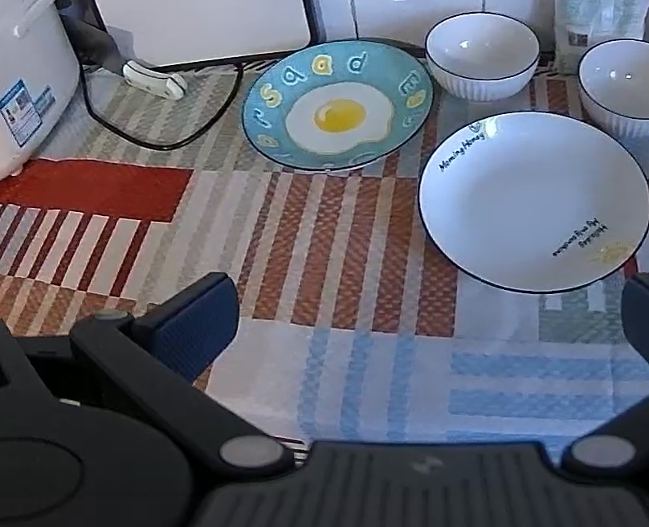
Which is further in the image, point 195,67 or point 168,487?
point 195,67

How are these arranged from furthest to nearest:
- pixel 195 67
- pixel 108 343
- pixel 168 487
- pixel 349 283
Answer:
pixel 195 67, pixel 349 283, pixel 108 343, pixel 168 487

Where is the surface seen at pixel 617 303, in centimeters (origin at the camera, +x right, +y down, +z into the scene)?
(23.3, 4.0, 44.4)

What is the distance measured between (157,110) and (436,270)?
1.287ft

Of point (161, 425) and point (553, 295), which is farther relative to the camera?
point (553, 295)

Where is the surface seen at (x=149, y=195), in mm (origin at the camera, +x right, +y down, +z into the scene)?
(-184, -65, 609)

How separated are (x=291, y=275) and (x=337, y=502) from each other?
0.465 meters

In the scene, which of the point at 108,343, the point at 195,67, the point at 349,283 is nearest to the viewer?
the point at 108,343

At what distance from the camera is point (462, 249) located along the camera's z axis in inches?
19.12

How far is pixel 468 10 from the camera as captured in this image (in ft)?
2.040

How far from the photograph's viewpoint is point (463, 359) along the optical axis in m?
0.450

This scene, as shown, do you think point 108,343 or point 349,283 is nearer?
point 108,343

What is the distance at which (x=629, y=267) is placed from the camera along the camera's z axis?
0.459 m

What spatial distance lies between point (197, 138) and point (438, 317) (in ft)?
1.113

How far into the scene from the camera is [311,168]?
0.562 metres

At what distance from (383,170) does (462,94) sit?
11.1 centimetres

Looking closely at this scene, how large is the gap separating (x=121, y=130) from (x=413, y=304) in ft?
1.336

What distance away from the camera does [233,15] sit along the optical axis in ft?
2.155

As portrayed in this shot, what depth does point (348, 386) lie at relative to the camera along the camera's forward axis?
45.6 centimetres

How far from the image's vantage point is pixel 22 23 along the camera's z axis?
1.885 ft

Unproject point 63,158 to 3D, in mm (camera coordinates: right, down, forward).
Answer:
(-318, -111, 667)

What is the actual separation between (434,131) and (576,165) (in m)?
0.150

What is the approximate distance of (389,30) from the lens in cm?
67.0
